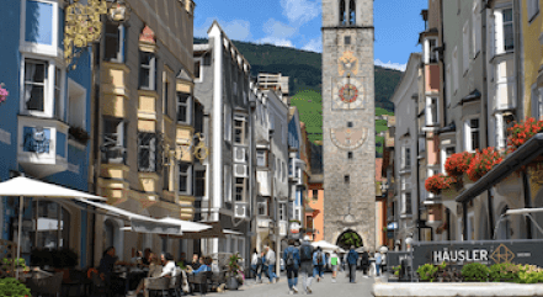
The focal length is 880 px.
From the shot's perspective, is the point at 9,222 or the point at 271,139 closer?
the point at 9,222

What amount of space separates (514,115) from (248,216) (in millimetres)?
32348

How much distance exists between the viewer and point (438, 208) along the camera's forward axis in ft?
144

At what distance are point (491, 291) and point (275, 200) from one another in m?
62.8

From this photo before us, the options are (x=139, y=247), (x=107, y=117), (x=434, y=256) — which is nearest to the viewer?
(x=434, y=256)

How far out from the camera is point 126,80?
29922 mm

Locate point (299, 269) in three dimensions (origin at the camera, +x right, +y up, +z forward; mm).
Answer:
(905, -3840, 28311)

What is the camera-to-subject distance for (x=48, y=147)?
21.7 meters

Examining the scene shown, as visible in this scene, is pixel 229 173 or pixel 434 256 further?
pixel 229 173

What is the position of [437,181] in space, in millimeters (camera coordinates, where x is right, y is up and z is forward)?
(5927, -1185, 31463)

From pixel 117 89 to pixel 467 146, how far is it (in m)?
12.2

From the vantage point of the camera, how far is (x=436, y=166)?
42.4 meters

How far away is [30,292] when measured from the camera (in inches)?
640

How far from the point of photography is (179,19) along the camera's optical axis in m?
39.4

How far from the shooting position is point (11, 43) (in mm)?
20667

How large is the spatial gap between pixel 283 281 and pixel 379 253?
11217 millimetres

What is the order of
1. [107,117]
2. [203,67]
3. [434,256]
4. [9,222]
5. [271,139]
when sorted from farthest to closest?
[271,139] > [203,67] > [107,117] > [9,222] > [434,256]

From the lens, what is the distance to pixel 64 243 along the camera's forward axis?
85.1ft

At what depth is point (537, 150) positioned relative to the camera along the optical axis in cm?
1812

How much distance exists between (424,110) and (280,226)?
25.6m

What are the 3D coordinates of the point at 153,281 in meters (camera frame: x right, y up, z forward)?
(-2.80, -3.15, 21.17)

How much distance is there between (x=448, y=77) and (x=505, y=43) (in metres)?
13.8

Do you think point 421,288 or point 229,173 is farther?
point 229,173
